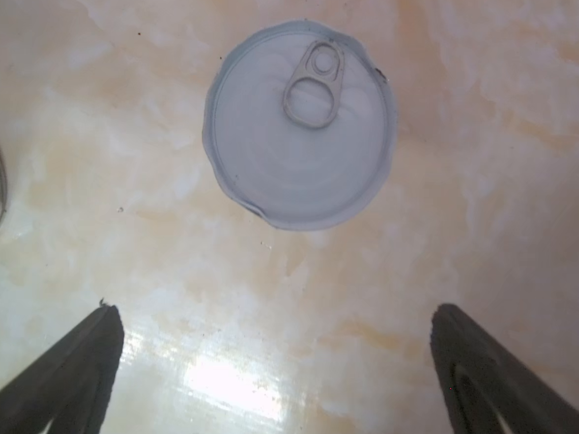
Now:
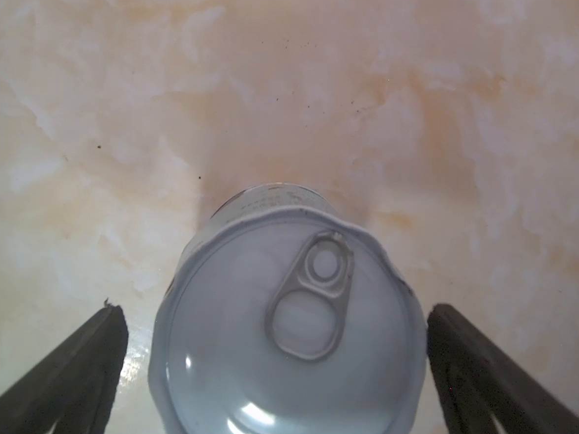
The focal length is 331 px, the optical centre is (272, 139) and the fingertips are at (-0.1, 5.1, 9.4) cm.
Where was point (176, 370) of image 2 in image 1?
[221, 140]
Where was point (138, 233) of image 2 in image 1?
[173, 103]
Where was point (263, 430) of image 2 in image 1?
[283, 177]
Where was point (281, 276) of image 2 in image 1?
[293, 70]
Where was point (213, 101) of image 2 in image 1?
out of view
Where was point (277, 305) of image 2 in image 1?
[291, 90]
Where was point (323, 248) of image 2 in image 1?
[322, 51]
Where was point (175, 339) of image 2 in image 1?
[219, 117]
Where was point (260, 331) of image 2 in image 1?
[279, 108]
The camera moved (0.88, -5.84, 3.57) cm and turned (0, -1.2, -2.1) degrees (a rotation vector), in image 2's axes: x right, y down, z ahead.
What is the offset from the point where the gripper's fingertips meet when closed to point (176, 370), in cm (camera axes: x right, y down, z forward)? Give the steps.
In image 1: (221, 140)
Lens distortion: small
Corrected for the turn = (221, 140) rotated by (0, 1.2, 2.1) degrees = (228, 138)
Parallax in y = 138 - 370 = -232 px
Pixels from centre = 138 - 139 = -1 px
Depth = (focal length · move down - pixels from centre · move ahead) / parallax = (331 · (-5.84) - (-1) · 3.57) / (-232) = (-1933.04 - (-3.57)) / (-232) = -1929.47 / (-232) = 8.3 cm
Right of the camera ≈ -2.4 cm
Down from the camera ≈ 5.5 cm
Offset = (right, down, depth) - fingertips = (-2.4, 5.5, 8.3) - (-0.1, 5.1, 9.4) = (-2.3, 0.4, -1.1) cm
Between the fingers? maybe
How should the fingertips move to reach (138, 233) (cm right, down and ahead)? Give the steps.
In image 1: (173, 103)
Lens distortion: small
Corrected for the turn = (173, 103) rotated by (0, 1.2, 2.1) degrees = (182, 100)
Parallax in y = 100 - 233 = -133 px
Pixels from centre = 100 - 139 = -39 px
Depth = (focal length · move down - pixels from centre · move ahead) / parallax = (331 · (-5.84) - (-39) · 3.57) / (-133) = (-1933.04 - (-139.23)) / (-133) = -1793.81 / (-133) = 13.5 cm
Right of the camera ≈ -5.5 cm
Down from the camera ≈ 3.6 cm
Offset = (right, down, depth) - fingertips = (-5.5, 3.6, 13.5) - (-0.1, 5.1, 9.4) = (-5.4, -1.5, 4.1) cm
Between the fingers? no
